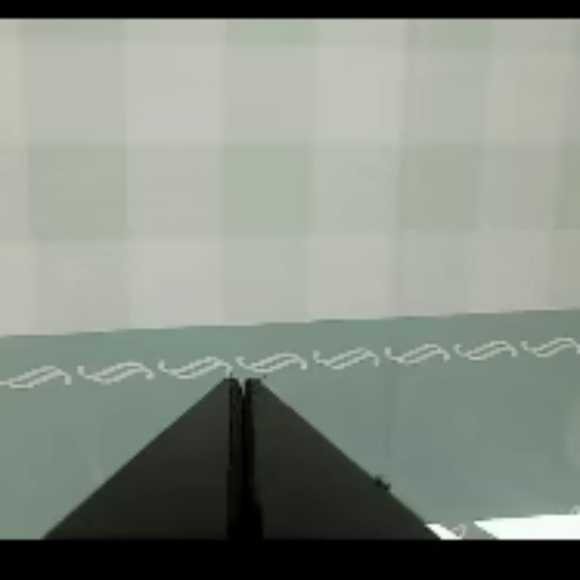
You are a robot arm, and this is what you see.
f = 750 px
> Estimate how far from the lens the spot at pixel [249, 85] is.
30.9 cm.
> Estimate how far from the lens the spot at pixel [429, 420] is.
36.3 cm.
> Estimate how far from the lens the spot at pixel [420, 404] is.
36.1 cm.
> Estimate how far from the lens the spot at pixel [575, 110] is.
34.8 cm.
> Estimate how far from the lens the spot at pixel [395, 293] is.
34.6 cm.
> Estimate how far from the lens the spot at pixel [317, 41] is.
31.2 cm.
